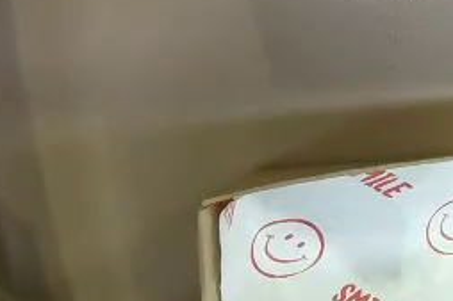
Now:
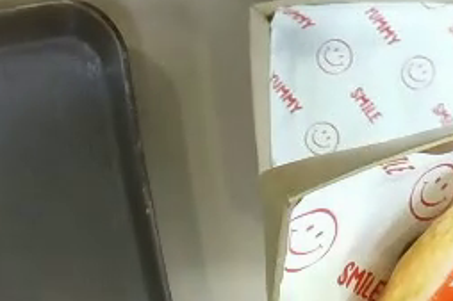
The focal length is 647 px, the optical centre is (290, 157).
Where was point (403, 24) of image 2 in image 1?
out of view
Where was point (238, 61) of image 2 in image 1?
out of view
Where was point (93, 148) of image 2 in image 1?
out of view
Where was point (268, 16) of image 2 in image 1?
out of view
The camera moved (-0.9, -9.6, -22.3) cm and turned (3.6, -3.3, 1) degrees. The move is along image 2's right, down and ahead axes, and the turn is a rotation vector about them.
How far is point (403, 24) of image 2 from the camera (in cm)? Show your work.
In image 1: out of view, so can't triangulate
Depth by eye: about 32.3 cm
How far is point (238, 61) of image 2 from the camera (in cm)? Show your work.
In image 1: out of view, so can't triangulate
Depth by eye: about 32.8 cm
